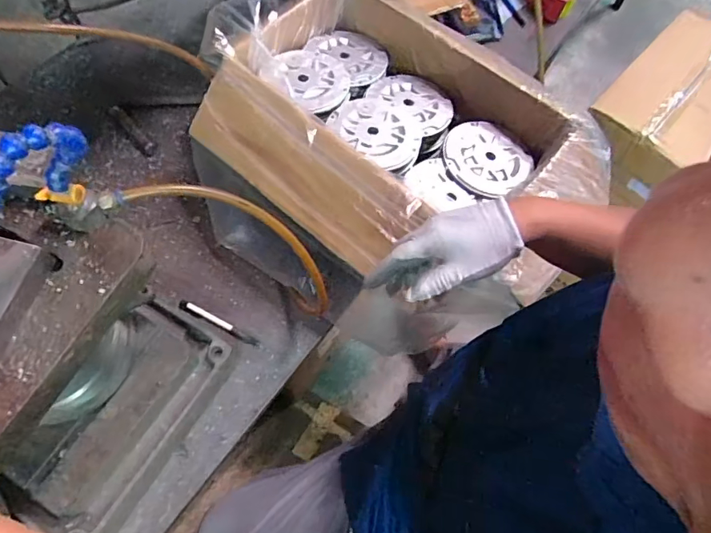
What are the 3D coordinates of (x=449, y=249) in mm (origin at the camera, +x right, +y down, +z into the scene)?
(86, -16, 439)

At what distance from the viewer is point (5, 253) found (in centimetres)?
39.8

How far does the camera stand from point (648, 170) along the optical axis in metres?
0.975

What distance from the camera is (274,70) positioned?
704mm

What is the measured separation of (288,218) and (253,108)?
155mm

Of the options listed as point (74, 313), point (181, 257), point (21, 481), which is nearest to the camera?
point (74, 313)

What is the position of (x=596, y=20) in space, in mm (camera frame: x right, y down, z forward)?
(906, -927, 1803)

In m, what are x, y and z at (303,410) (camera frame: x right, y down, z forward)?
(-0.126, 0.345, 1.148)

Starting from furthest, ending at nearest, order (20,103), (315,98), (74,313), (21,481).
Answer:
1. (20,103)
2. (315,98)
3. (21,481)
4. (74,313)

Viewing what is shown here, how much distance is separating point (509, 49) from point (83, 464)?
1.023 meters

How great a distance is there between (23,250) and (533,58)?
0.950 m

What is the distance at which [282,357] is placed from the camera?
708 millimetres

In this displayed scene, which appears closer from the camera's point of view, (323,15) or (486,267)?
(486,267)

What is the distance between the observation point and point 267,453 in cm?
104.2

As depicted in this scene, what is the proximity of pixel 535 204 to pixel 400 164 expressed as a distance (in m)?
0.261

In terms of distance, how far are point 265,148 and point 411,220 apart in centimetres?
23.2

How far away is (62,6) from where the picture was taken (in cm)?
91.1

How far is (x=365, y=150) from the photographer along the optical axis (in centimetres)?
67.4

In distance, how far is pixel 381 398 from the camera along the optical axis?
1.282 metres

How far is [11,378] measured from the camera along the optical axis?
38.0cm

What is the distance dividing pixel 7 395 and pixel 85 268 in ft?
0.378

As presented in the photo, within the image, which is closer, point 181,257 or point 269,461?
point 181,257

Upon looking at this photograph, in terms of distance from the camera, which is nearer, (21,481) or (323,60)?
(21,481)
